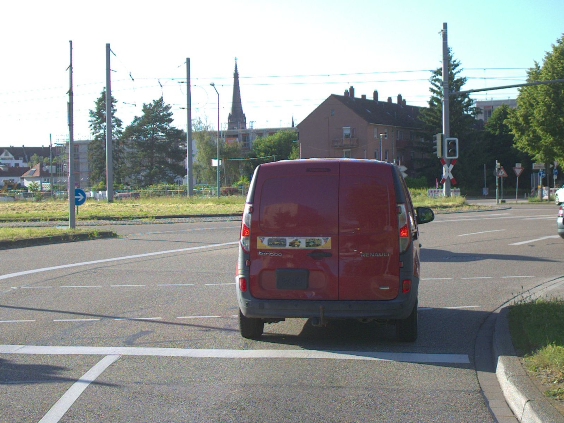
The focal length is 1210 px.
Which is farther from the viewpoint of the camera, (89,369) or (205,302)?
(205,302)

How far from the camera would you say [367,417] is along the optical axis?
797 cm

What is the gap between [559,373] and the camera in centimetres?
882

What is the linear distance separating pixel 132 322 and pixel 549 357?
207 inches

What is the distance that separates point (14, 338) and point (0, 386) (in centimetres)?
262

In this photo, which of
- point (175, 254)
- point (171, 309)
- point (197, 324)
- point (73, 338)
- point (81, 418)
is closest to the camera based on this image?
point (81, 418)

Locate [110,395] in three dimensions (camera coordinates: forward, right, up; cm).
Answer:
(868, -123, -132)

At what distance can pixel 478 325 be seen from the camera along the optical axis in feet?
43.6

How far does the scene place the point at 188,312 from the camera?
1402 centimetres

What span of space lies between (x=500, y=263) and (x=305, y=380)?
1334 cm

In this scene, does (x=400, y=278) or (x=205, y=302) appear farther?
(x=205, y=302)

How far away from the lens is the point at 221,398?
851cm

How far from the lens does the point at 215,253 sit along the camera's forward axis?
24365 mm

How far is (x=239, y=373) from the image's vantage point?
9757mm

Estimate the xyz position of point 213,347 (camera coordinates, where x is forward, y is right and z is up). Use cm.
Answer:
(1124, -63, -126)

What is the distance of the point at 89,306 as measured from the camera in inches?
574

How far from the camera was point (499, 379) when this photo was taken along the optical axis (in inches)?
376

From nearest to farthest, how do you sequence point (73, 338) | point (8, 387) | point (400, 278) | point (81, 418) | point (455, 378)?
point (81, 418) → point (8, 387) → point (455, 378) → point (400, 278) → point (73, 338)

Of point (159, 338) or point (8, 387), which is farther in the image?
point (159, 338)

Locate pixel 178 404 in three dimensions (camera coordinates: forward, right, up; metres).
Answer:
(8.38, -0.72, -1.33)

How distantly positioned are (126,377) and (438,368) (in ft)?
8.62

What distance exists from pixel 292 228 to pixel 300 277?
452mm

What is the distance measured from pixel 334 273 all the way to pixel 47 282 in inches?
308
